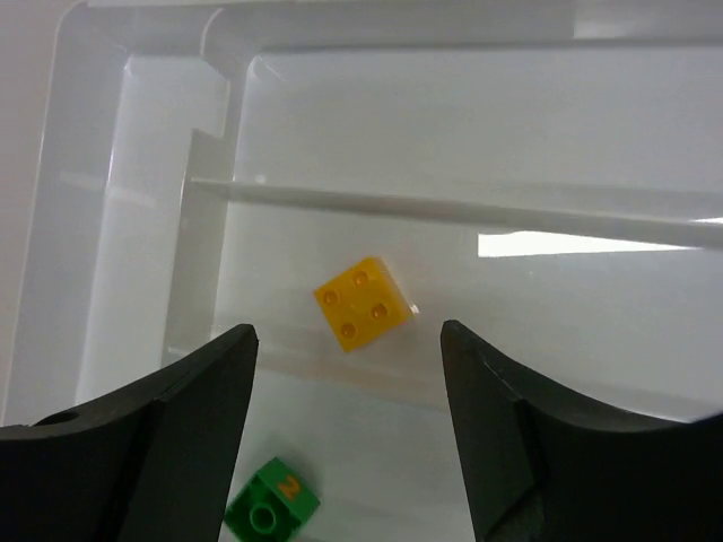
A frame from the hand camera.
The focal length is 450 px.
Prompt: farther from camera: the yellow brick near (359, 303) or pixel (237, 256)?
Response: pixel (237, 256)

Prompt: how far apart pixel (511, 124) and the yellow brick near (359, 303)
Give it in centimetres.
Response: 10.3 cm

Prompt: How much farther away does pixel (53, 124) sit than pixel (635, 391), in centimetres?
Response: 4.6 cm

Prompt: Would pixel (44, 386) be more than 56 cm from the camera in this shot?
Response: no

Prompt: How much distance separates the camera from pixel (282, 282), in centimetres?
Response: 22.5 cm

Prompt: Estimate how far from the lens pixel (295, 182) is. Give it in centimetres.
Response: 22.4 cm

